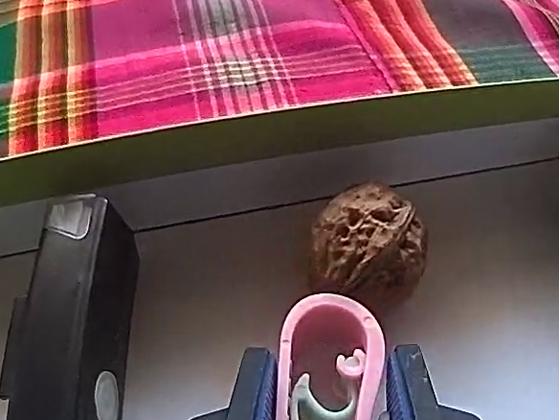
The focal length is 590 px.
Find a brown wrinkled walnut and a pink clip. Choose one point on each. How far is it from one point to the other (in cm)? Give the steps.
Brown wrinkled walnut: at (368, 234), depth ≈ 12.6 cm
Pink clip: at (326, 330), depth ≈ 11.9 cm
Gap in the image plane ≈ 2.1 cm
Depth gap = 12.6 - 11.9 = 0.7 cm
Straight-line distance = √(gap in the image plane² + depth gap²) = √(2.1² + 0.7²) = 2.2 cm
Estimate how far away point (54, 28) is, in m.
0.197
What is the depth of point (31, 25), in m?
0.198
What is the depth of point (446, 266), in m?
0.149
